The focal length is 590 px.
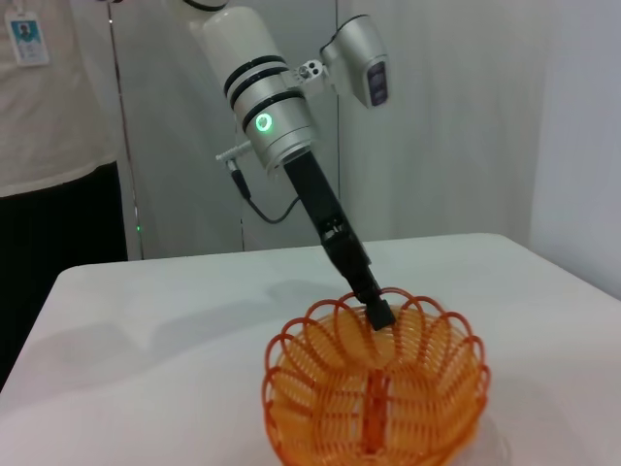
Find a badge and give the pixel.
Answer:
(24, 25)

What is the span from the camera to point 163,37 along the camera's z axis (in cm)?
137.0

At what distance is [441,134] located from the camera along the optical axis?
1.01 meters

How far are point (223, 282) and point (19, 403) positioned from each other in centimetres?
25.5

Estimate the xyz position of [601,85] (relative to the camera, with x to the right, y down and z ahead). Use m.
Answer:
(0.317, -0.166, 0.663)

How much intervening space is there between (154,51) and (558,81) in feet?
3.17

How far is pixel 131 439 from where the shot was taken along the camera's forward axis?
0.41m

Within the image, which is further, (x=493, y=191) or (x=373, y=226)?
(x=373, y=226)

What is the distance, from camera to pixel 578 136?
70.7 cm

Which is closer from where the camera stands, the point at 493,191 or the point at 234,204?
the point at 493,191

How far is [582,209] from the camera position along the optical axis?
2.336 ft

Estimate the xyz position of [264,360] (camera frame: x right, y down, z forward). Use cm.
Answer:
(-4.5, 10.8, 50.5)

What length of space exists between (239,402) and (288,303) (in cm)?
17.2

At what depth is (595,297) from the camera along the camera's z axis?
62.9 cm

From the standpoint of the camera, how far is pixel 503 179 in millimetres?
858

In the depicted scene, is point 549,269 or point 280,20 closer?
point 549,269

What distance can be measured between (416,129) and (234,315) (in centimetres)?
64.0

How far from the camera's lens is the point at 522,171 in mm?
814
